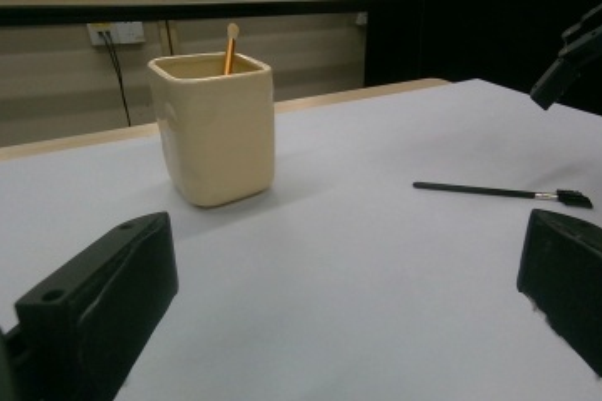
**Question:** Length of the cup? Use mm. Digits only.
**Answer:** 136

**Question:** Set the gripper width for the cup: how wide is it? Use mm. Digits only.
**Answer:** 91

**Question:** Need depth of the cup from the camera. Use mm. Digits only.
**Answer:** 262

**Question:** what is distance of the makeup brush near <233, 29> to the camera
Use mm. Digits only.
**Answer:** 320

